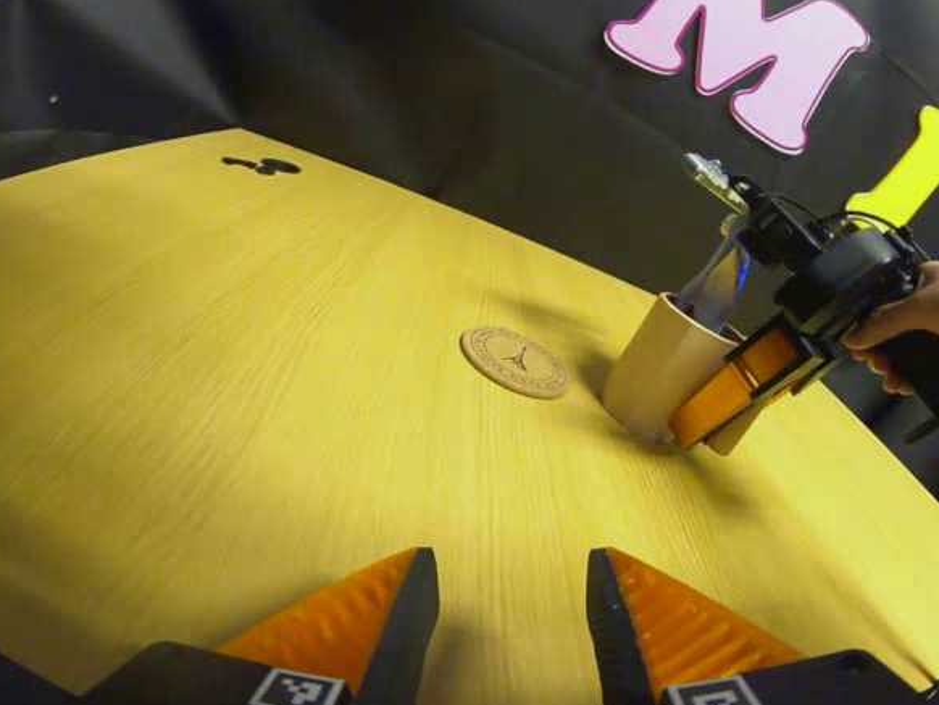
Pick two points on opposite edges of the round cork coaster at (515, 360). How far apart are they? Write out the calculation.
True size ≈ 9.2 cm
Edges: (463, 334), (567, 390)
Size in pixels = √((567 - 463)² + (390 - 334)²) = 118 px
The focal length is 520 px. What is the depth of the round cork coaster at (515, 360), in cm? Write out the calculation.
Depth = focal length · true size / size in pixels = 520 · 9.2 / 118 = 40.5 cm
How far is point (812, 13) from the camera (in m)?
0.53
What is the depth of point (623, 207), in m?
0.73
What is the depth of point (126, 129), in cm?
51.9
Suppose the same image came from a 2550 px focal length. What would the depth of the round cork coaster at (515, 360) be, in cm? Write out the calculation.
Depth = focal length · true size / size in pixels = 2550 · 9.2 / 118 = 198.8 cm
